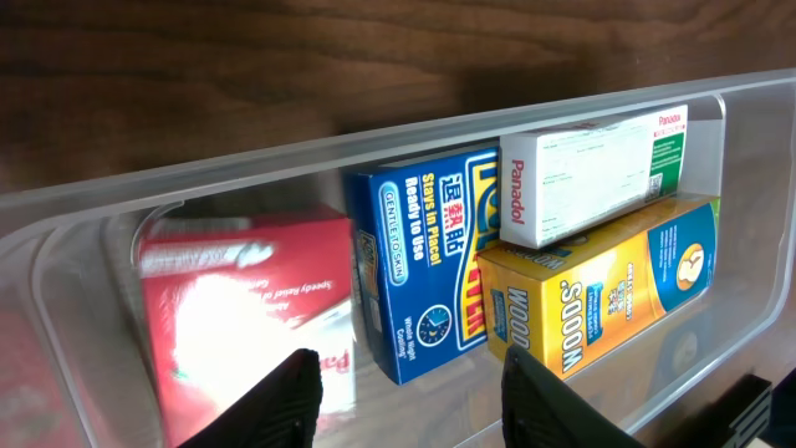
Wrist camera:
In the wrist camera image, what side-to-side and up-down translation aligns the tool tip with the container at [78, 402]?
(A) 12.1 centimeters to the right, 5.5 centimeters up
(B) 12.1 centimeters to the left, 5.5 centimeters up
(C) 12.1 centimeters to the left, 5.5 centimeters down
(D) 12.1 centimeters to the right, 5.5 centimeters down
C
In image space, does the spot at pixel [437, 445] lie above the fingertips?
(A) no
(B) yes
A
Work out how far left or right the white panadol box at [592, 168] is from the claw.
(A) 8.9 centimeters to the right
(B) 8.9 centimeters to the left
A
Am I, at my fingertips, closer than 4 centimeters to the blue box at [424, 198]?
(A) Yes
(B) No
B
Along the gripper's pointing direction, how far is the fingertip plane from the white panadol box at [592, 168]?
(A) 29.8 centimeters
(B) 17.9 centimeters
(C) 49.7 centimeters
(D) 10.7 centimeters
D
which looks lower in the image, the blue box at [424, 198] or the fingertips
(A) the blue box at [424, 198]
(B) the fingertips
B
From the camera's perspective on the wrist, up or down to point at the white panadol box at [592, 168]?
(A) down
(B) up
B
